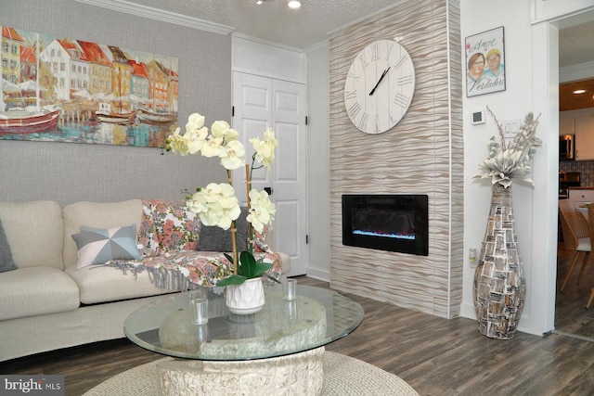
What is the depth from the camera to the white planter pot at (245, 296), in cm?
176.5
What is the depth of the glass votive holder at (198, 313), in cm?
168.8
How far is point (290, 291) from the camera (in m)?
2.047
